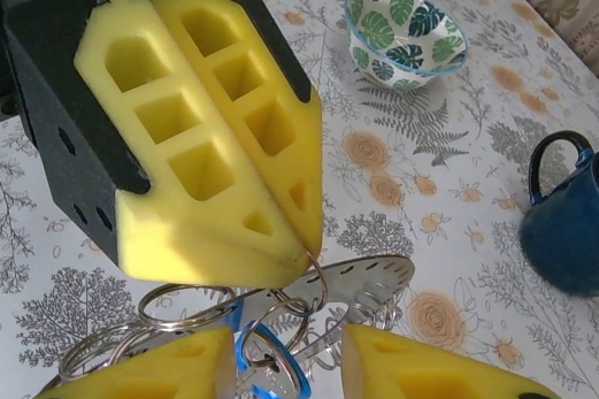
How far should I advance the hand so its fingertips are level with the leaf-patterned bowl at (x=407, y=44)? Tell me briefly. Estimated 0.408 m.
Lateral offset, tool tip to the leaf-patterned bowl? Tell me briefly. For the leaf-patterned bowl: 0.130 m right.
